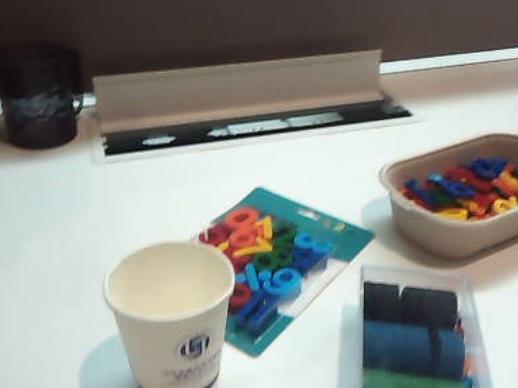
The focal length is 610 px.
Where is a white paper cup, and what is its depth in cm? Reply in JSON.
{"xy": [168, 291], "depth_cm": 39.7}
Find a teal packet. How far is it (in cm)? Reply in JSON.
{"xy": [288, 248], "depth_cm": 50.2}
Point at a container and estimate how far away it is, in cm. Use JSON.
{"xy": [451, 238], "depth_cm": 48.8}
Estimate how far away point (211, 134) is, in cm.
70.9
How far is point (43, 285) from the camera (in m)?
0.48
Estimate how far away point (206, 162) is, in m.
0.65
